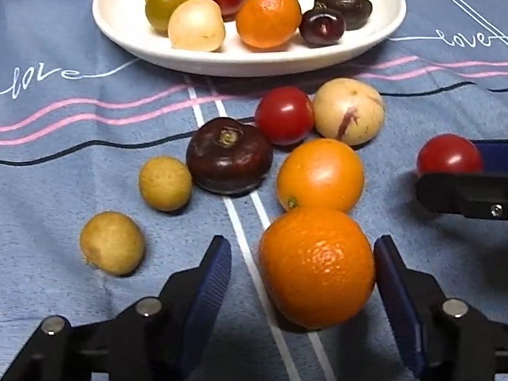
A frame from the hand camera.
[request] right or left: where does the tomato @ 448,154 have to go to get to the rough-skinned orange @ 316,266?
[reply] left
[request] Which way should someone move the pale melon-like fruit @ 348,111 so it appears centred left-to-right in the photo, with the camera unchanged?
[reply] left
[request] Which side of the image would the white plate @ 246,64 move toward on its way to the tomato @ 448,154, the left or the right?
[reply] right
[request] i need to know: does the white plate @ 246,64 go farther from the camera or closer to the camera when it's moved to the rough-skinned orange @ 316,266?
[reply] closer
